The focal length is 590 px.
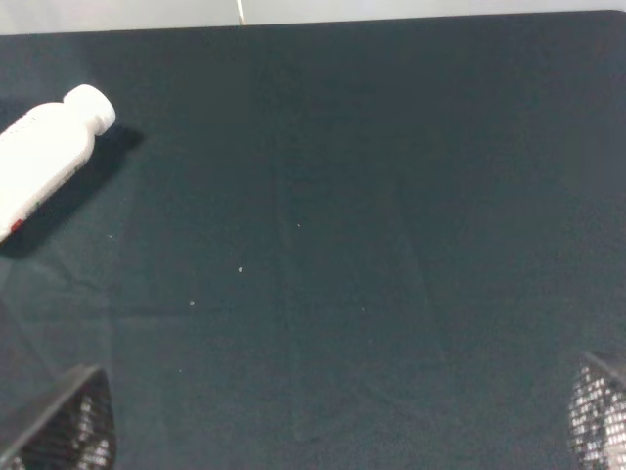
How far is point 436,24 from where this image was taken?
63.7 centimetres

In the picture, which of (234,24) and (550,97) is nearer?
(550,97)

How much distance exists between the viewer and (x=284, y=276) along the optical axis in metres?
0.441

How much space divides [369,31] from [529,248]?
30.9cm

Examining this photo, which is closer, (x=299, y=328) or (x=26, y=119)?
(x=299, y=328)

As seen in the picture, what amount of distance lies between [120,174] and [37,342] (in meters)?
0.162

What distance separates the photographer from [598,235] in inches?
17.91

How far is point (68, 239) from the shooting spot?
0.470 m

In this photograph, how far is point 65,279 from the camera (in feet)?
1.463

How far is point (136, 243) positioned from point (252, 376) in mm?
150

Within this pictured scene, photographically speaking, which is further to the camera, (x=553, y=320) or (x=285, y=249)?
(x=285, y=249)

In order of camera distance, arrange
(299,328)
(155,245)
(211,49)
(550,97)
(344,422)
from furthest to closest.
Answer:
(211,49) > (550,97) > (155,245) > (299,328) > (344,422)

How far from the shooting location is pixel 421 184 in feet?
1.620

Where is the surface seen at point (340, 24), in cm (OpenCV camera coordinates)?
(2.8, -22.7, 64.4)

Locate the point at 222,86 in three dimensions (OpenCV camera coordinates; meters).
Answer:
(-0.090, -0.146, 0.585)

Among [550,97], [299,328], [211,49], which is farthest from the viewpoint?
[211,49]

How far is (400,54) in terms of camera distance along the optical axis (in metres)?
0.607

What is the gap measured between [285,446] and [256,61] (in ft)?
1.295

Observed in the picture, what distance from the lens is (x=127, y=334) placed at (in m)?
0.416

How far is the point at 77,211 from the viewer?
48.8 cm

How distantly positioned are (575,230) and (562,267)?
0.127ft

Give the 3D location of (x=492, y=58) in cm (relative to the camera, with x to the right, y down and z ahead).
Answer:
(17.6, -17.6, 59.7)

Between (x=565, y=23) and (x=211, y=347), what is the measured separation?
0.498 metres
